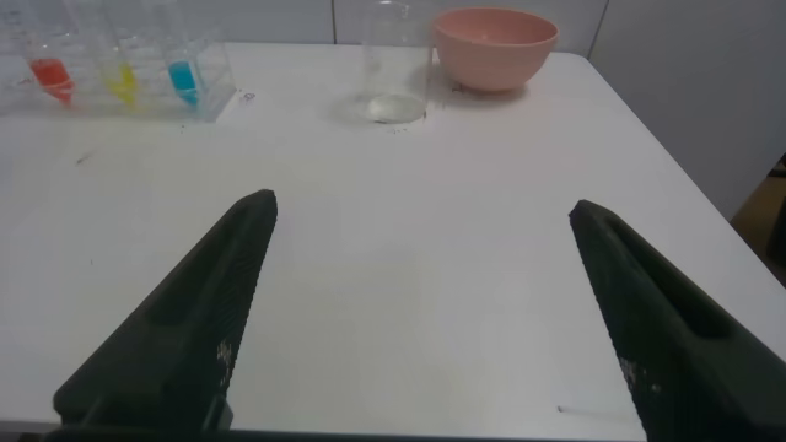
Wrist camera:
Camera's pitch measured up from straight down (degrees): 48
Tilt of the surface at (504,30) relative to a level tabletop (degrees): 65
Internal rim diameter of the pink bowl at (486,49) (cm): 14.1
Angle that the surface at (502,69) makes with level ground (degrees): 71
